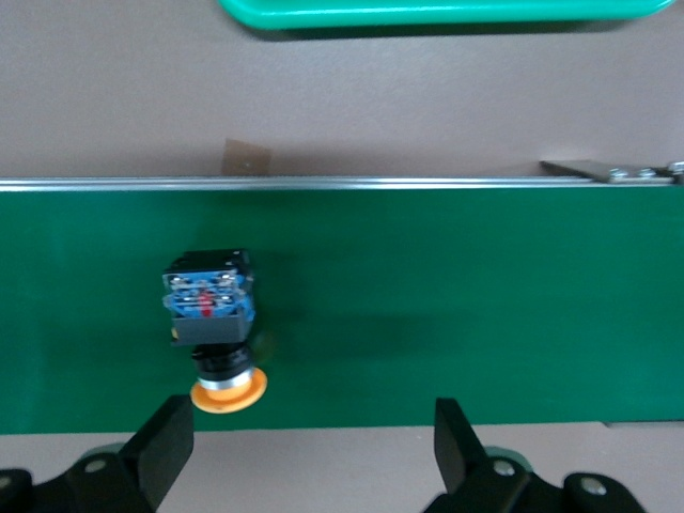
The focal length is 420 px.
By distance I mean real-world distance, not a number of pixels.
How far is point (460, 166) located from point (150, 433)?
0.225 m

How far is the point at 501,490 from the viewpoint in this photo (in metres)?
0.096

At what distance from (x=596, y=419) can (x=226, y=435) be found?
27.3 centimetres

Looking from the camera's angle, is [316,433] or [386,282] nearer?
[386,282]

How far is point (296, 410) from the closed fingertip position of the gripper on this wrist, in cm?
9.1

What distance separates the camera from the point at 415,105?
0.252m

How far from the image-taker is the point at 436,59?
0.243 m

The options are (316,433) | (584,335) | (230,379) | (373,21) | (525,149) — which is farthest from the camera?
(316,433)

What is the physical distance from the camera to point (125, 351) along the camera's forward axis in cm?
22.9

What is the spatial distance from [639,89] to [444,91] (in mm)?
122

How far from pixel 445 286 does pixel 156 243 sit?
0.152m

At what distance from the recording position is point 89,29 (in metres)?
0.232

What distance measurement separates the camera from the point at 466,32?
0.781ft

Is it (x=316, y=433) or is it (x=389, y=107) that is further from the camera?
(x=316, y=433)

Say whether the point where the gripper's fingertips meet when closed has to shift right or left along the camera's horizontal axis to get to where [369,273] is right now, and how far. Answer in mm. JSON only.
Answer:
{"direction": "right", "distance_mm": 24}

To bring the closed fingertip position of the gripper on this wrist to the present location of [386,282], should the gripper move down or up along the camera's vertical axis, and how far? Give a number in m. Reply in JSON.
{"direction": "up", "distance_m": 0.047}

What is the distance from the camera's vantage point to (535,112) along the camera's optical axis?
25.6cm

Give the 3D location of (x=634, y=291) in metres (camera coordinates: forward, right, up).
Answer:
(0.228, 0.161, -0.018)

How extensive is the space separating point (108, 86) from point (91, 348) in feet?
0.502

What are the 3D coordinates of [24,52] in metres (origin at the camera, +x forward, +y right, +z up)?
(0.235, -0.183, 0.117)

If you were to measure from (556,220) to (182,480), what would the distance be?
35.7cm

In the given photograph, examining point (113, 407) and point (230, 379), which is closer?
point (230, 379)

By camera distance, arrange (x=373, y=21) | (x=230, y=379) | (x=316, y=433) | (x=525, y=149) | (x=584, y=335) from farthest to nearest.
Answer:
(x=316, y=433) → (x=525, y=149) → (x=584, y=335) → (x=373, y=21) → (x=230, y=379)

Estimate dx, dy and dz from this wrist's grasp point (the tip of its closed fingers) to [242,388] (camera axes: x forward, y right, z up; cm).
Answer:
(3.7, -3.9, -0.4)

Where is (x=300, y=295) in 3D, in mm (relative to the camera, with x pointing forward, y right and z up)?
(221, -23, -20)

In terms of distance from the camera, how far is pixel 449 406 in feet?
0.449

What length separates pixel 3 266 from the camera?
8.18 inches
